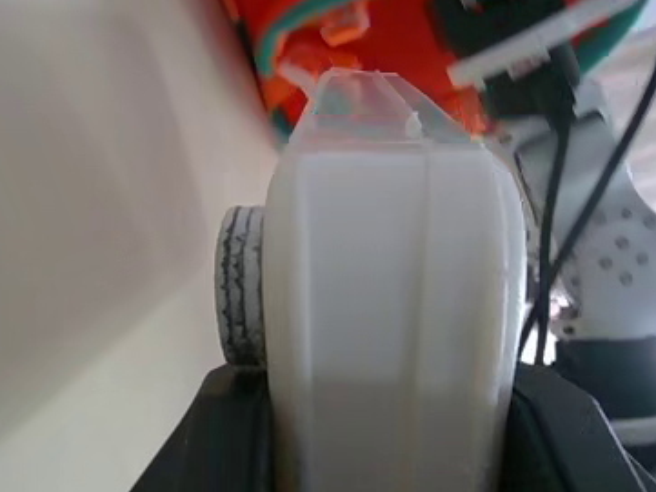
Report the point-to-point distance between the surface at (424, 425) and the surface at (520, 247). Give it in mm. approx. 20mm
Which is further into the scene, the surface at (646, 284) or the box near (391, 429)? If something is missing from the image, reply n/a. the surface at (646, 284)
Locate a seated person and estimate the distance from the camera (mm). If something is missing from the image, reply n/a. n/a
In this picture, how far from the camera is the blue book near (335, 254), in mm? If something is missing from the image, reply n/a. n/a
